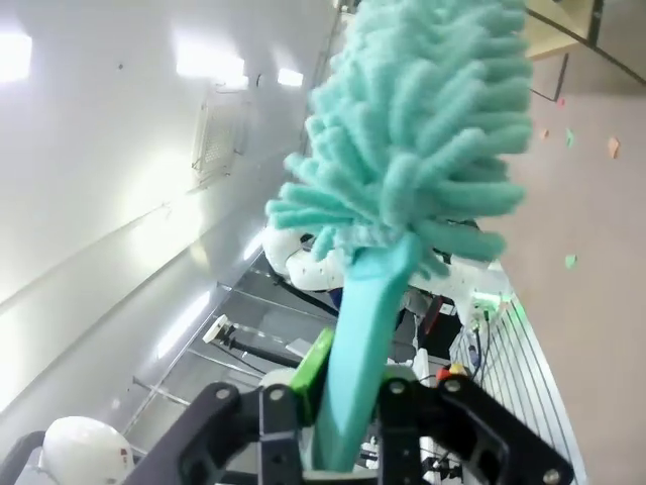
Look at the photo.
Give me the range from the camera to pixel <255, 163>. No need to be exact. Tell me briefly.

Looks like 4.1 meters.

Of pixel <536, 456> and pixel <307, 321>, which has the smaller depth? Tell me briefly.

Pixel <536, 456>, by the look of it.

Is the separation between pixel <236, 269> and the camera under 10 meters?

Yes.

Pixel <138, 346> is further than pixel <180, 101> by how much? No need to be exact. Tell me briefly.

Approximately 0.4 meters.

